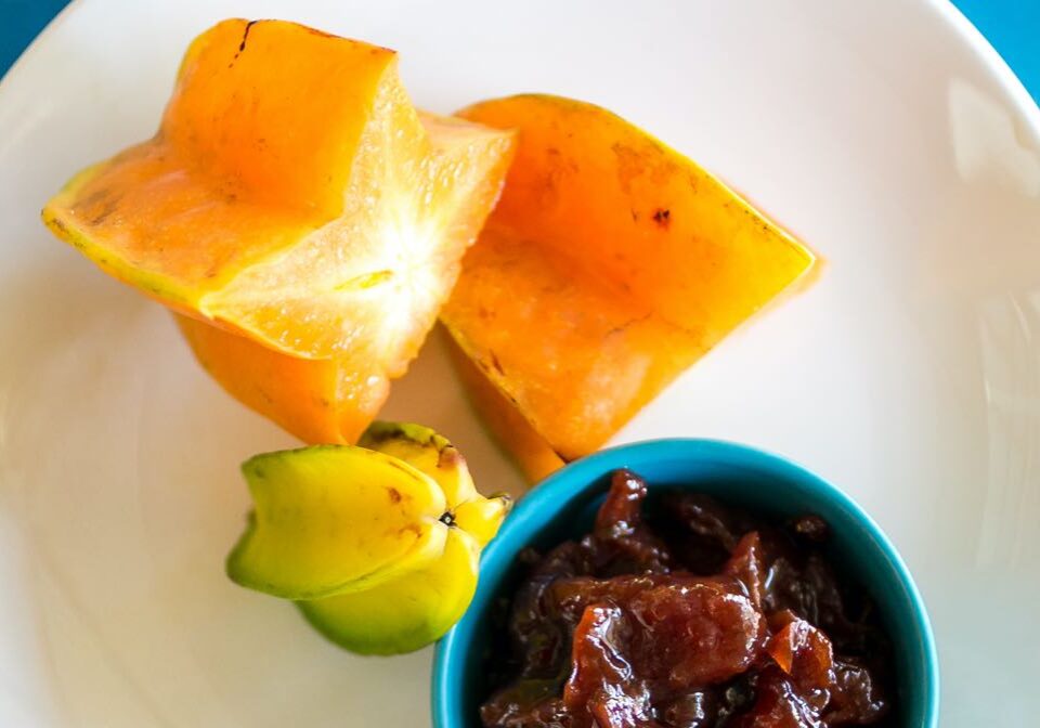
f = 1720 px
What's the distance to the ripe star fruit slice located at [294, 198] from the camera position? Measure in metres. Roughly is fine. 0.26
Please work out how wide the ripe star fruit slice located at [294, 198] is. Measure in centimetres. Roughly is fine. 6
